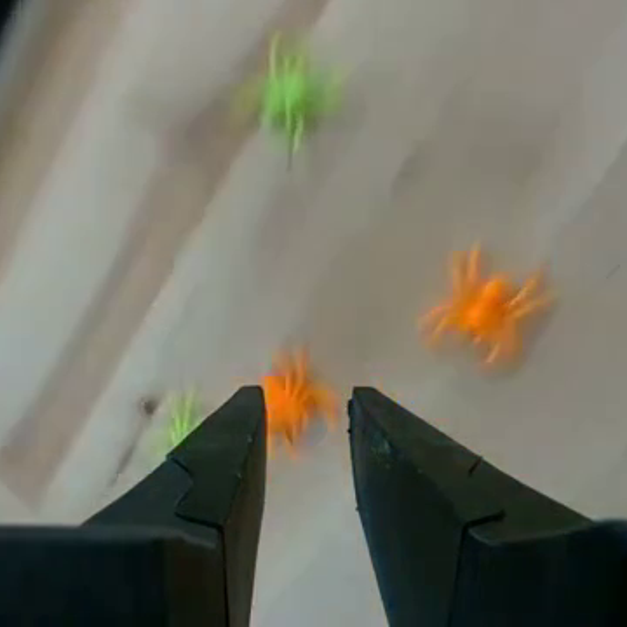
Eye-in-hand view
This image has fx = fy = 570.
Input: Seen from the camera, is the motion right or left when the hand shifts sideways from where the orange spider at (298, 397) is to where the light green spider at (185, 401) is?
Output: left
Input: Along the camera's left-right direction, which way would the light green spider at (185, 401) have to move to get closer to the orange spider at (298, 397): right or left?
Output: right
